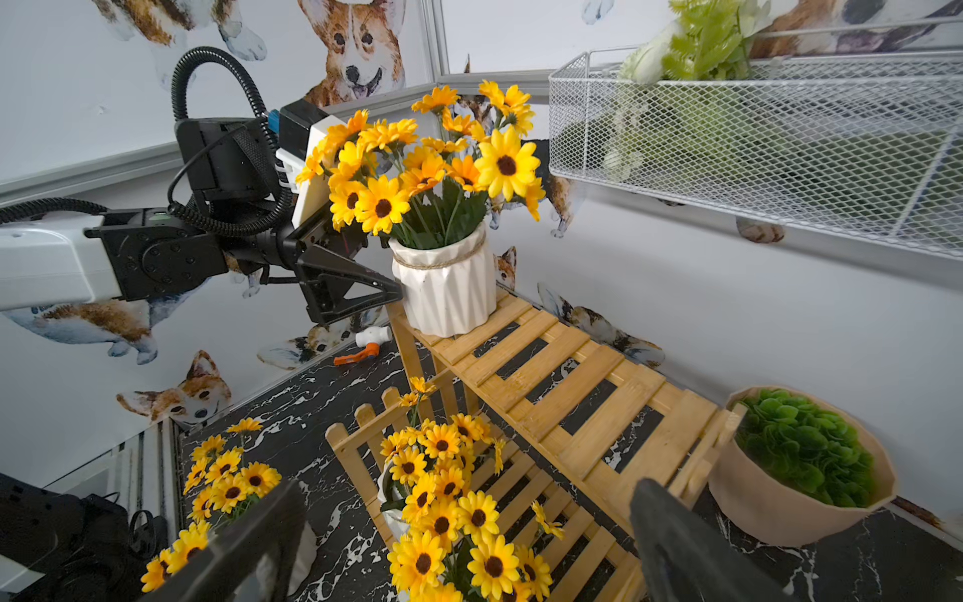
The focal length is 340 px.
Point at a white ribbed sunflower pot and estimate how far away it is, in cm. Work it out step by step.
Location: (446, 277)
Edges: (402, 291), (494, 273)
Span in the image = sqrt((494 - 402)^2 + (291 - 273)^2) = 94 px
True span ≈ 8.0 cm
Distance from the camera = focal length * true span / span in the image = 340 * 8.0 / 94 = 28.9 cm
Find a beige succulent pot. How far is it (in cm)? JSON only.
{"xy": [787, 519], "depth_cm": 34.3}
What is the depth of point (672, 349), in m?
0.574
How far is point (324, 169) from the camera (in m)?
0.246
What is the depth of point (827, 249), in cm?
37.5
